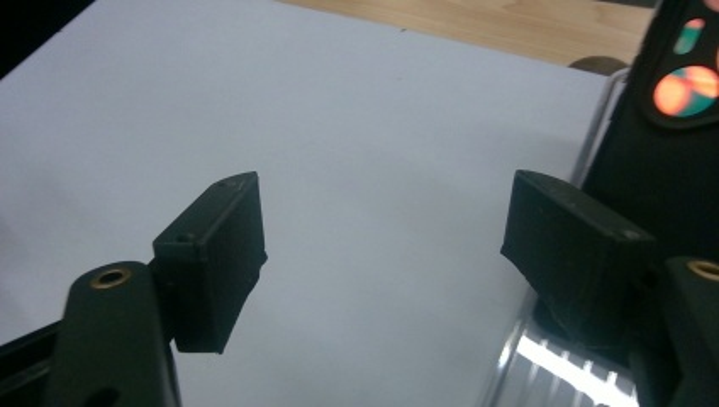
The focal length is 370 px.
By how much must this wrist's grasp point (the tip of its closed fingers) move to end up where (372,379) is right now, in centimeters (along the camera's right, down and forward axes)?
(-0.2, 8.4, 7.6)

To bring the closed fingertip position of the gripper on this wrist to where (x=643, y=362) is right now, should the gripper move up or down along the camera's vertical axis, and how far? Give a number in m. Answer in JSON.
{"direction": "down", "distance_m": 0.023}

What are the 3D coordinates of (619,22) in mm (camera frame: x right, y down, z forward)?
(207, -143, 290)

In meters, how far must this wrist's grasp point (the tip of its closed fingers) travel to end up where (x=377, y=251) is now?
0.111

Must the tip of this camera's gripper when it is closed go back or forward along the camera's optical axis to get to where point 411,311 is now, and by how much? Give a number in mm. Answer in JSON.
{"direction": "forward", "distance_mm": 88}

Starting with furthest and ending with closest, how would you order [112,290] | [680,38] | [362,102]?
1. [362,102]
2. [680,38]
3. [112,290]

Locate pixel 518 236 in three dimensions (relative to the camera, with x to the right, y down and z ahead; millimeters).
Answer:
(43, 9, 98)

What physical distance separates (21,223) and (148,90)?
15.3 cm

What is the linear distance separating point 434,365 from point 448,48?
0.761ft

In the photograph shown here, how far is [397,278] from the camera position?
21.1 centimetres

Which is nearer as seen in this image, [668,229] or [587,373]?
[668,229]

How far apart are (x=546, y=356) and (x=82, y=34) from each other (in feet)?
1.816

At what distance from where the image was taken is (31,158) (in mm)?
336

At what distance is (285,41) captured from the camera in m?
0.339

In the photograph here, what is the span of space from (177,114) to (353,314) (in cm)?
24.1

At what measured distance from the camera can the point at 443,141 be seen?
0.817ft

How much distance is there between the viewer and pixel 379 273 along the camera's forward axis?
0.704 feet

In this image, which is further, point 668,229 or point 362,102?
point 362,102

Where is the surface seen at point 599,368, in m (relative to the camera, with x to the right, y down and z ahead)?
(0.110, 0.076, 0.168)

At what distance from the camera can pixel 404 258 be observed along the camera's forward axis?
8.49 inches

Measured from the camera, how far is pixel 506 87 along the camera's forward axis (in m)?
0.259

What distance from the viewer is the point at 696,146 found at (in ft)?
0.447

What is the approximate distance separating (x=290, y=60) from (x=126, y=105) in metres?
0.163

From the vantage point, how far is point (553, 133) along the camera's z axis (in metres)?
0.233

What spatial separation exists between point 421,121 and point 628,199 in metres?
0.142

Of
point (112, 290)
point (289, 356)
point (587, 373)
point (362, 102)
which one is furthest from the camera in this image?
point (362, 102)
